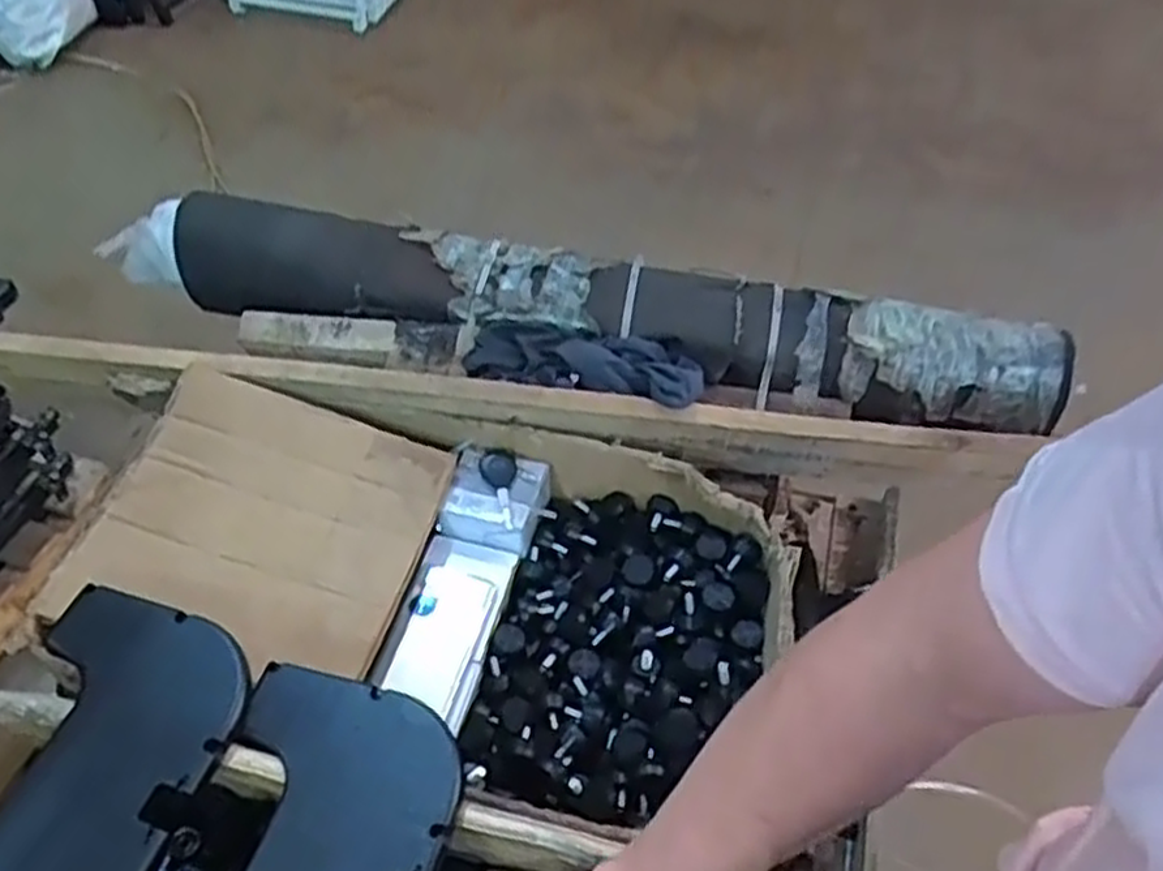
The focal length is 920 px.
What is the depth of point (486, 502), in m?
0.835
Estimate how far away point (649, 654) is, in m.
0.718
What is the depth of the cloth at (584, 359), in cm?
86.7
